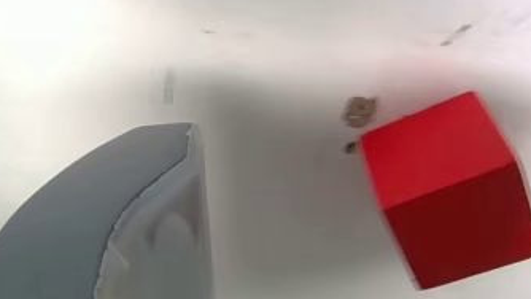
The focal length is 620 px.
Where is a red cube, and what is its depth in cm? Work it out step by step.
Pixel: (450, 193)
Edge pixels: (419, 113), (483, 271)
Span in the image = sqrt((483 - 419)**2 + (271 - 113)**2) = 170 px
Actual span ~ 5.4 cm
Depth = focal length * actual span / span in the image = 620 * 5.4 / 170 = 19.7 cm
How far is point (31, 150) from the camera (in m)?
0.22
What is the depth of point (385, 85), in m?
0.20
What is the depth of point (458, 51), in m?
0.19
